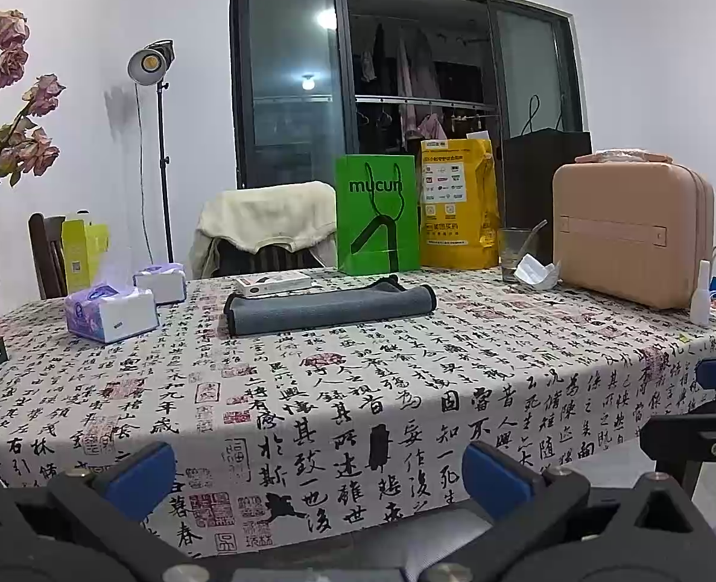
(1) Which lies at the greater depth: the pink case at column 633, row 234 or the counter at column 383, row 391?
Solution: pink case
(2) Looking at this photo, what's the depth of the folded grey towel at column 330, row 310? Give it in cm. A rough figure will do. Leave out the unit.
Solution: 60
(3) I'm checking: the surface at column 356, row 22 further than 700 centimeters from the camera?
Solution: no
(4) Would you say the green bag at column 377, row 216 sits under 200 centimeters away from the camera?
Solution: yes
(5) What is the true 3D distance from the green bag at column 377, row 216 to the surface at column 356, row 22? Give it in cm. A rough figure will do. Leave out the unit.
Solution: 320
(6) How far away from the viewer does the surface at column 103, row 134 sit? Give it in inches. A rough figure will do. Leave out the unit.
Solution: 66
